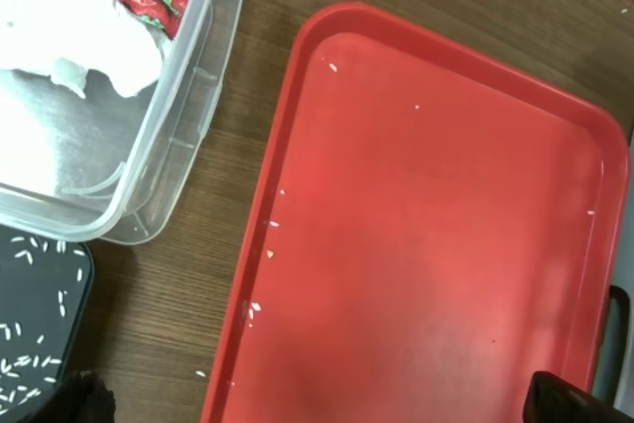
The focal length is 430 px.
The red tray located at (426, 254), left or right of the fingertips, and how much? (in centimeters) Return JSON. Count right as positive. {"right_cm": 8.0}
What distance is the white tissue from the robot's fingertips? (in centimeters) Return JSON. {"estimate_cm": 22.6}
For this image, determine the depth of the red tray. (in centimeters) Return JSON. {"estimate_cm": 31.9}
